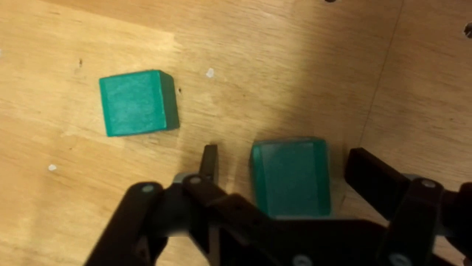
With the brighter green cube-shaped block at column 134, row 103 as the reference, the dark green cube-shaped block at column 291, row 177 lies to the right in the picture.
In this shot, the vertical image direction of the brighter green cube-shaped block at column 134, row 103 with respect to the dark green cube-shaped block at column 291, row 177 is up.
